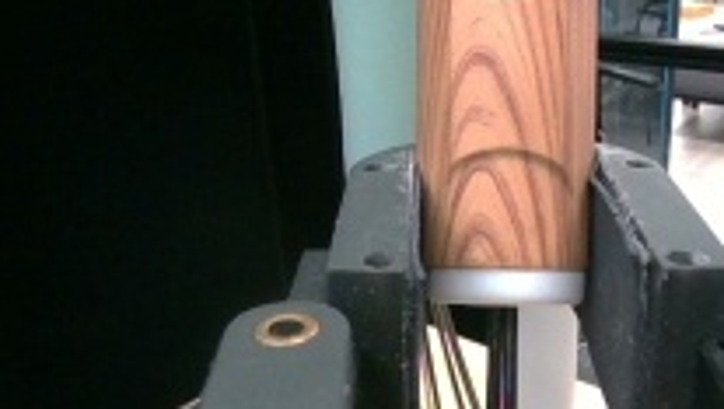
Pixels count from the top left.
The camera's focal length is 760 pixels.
Prompt: farther from camera: point (22, 96) than point (313, 347)? Return JSON.
Response: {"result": true}

Prompt: Which has more distance from the camera: point (288, 117) or point (61, 57)? Return JSON.
Response: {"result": "point (288, 117)"}

Prompt: How far are point (61, 57) and point (313, 347) from each other, in centimeters? No need to be exact. Return JSON.
Response: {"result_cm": 117}

Prompt: Tell me how far it is between point (22, 96) and point (680, 134). Use centimeters. No need to be exact. Return JSON.
Response: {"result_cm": 290}

Prompt: Now determine: point (36, 120) or point (680, 134), which is farther from the camera? Return JSON.
Response: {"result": "point (680, 134)"}

Prompt: depth from camera for point (201, 323)
Use centimeters. No need to be exact. Return JSON.
Response: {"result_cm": 143}

Prompt: Next, the distance between point (288, 117) and point (201, 323). Use centimeters. No need to be exact. Return JSON.
Response: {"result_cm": 41}

